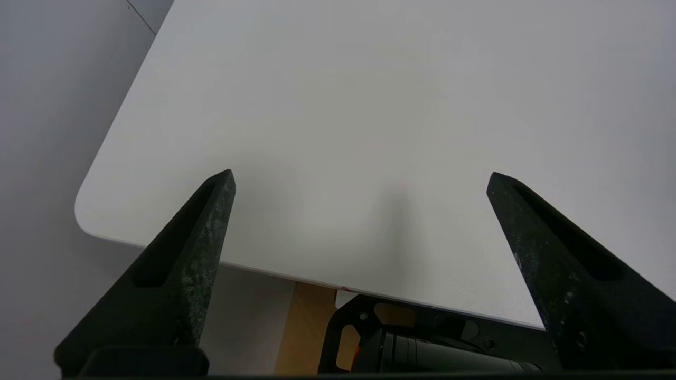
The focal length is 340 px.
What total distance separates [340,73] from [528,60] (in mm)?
125

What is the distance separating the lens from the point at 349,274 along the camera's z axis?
0.189 m

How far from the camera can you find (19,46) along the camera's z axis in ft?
0.755

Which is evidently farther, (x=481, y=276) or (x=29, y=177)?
(x=29, y=177)

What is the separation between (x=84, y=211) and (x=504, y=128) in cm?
28.0

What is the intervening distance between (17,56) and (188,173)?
0.469 feet

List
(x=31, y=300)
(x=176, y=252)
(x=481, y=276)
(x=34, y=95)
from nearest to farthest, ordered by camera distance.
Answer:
(x=176, y=252) < (x=481, y=276) < (x=34, y=95) < (x=31, y=300)

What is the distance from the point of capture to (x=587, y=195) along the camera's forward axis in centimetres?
18.5

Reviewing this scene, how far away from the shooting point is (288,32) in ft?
0.865

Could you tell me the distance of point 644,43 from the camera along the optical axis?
8.47 inches

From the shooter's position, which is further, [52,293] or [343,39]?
[52,293]

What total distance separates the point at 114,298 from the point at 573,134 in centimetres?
23.3

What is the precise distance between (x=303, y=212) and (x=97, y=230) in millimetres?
140

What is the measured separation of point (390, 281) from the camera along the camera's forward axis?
184mm

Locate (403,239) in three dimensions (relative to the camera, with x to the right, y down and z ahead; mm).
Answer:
(37, 27, 191)

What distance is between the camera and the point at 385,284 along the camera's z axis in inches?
7.24

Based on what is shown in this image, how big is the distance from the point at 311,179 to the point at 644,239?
181mm

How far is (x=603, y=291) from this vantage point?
71 mm

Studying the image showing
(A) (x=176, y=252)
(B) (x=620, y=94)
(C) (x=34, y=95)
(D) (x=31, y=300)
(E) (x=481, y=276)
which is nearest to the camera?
(A) (x=176, y=252)

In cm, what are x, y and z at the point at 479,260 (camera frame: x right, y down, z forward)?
(7.6, 3.6, 18.1)

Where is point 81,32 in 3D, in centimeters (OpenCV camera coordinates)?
(-20.2, -12.6, 26.5)

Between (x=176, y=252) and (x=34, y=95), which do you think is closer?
(x=176, y=252)

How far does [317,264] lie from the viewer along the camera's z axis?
0.636ft
